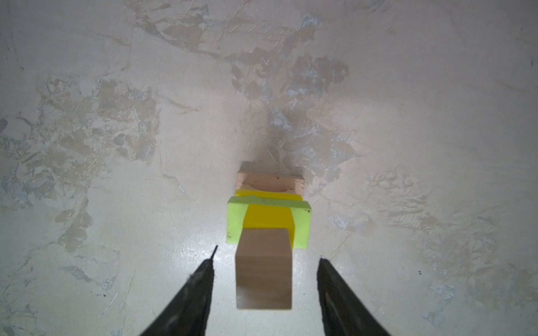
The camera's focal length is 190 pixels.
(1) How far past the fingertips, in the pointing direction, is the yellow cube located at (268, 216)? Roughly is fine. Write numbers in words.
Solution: three centimetres
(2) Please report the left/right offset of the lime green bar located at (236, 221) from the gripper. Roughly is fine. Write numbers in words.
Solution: two centimetres left
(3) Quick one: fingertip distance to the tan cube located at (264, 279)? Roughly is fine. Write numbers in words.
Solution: one centimetre
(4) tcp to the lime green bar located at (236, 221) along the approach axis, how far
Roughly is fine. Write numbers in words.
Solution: four centimetres
